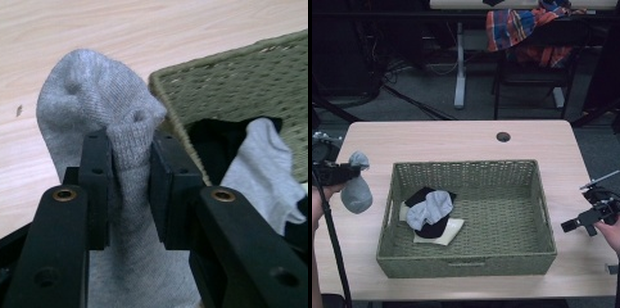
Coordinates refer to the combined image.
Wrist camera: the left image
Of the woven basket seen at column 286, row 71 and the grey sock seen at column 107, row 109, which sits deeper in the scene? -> The woven basket
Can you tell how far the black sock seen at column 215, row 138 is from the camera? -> 308 mm
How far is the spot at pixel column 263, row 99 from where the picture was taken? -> 364 mm
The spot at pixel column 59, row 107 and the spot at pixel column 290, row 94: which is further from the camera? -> The spot at pixel column 290, row 94
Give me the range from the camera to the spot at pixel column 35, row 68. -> 338 mm
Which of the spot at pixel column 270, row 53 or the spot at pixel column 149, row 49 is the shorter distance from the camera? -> The spot at pixel column 270, row 53
